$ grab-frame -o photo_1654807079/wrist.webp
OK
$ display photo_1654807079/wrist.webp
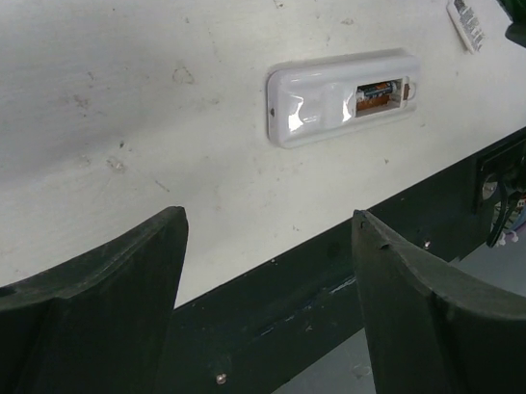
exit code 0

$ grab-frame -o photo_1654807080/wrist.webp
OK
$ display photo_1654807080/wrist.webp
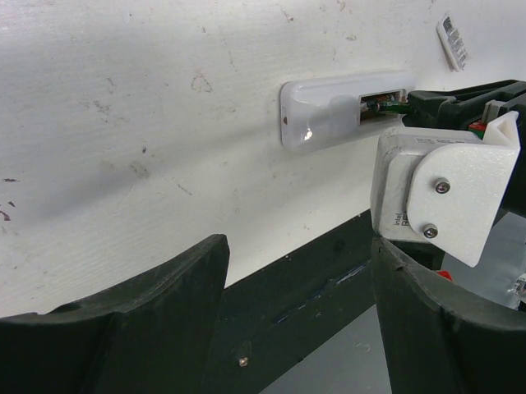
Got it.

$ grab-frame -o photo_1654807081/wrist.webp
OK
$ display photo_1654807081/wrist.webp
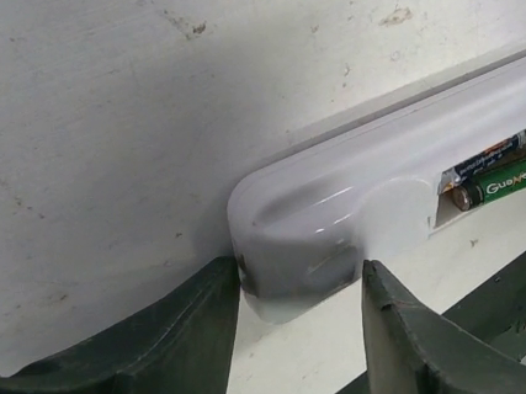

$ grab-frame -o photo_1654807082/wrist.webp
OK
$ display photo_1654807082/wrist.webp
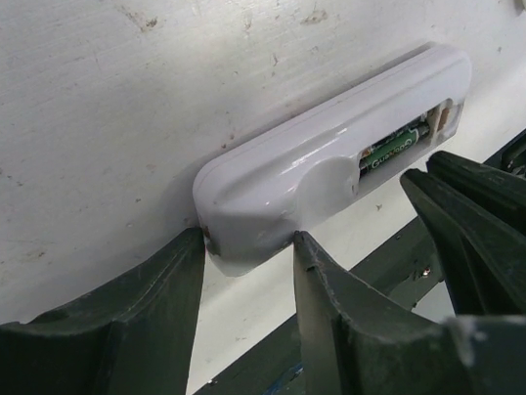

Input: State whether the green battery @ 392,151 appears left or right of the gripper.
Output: right
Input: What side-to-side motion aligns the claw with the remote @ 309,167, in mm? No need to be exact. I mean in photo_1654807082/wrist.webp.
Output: right 20
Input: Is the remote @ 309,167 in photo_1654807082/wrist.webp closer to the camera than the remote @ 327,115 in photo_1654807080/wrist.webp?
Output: Yes.
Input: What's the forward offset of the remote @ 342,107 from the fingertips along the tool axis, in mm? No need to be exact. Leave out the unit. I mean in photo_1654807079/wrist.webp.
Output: 122
